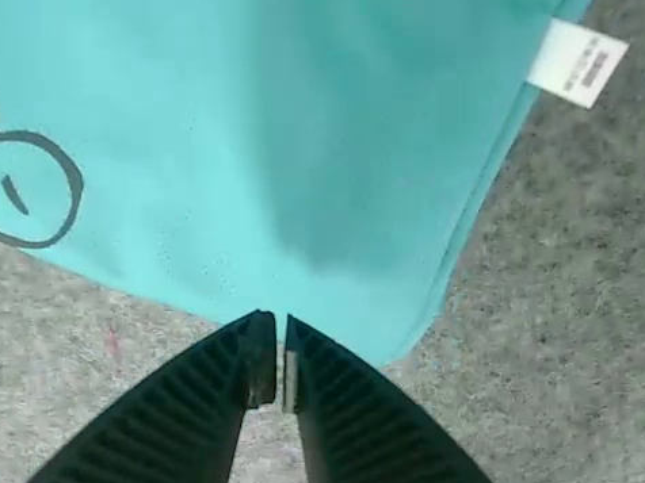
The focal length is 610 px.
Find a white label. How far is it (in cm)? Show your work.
Position in the image: (580, 61)
Endpoints: (541, 47), (608, 77)
Size in the image = √((608 − 541)² + (77 − 47)²) = 73 px
True size ≈ 1.7 cm
Depth = focal length × true size ÷ size in the image = 610 × 1.7 ÷ 73 = 14.2 cm
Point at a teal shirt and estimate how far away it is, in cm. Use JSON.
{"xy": [252, 110], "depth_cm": 15.4}
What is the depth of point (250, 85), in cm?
15.1
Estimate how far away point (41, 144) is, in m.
0.16
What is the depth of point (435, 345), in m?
0.20
